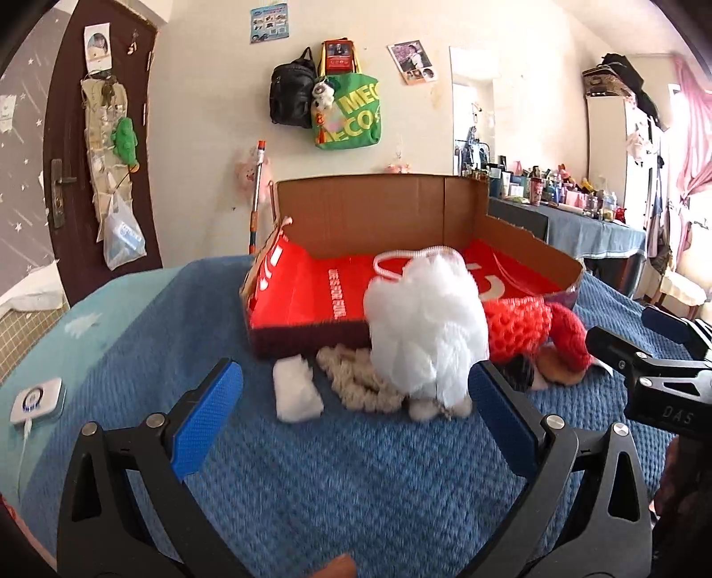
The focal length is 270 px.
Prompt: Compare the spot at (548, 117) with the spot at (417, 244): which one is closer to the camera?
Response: the spot at (417, 244)

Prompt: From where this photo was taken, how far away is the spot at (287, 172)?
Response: about 1.29 meters

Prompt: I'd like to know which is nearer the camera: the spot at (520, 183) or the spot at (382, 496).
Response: the spot at (382, 496)

